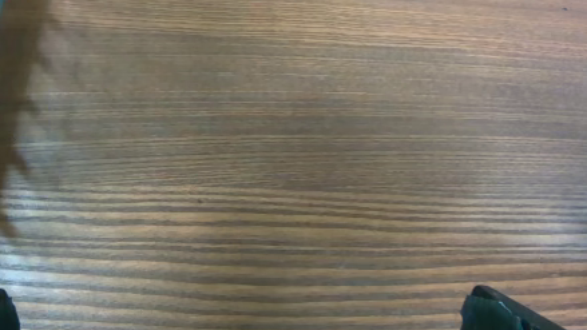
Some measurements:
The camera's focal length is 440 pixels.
**Tell me the distance from the camera to point [407, 122]. No need to be exact.**
About 30 centimeters.

**closer one? point [47, 142] / point [511, 91]**
Point [47, 142].

**does point [338, 67] sit closer to the lens than point [72, 210] does
True or false?**
False.

**How far off is point [237, 287] from whoever took this picture? No need to be exact.**
About 22 centimeters.

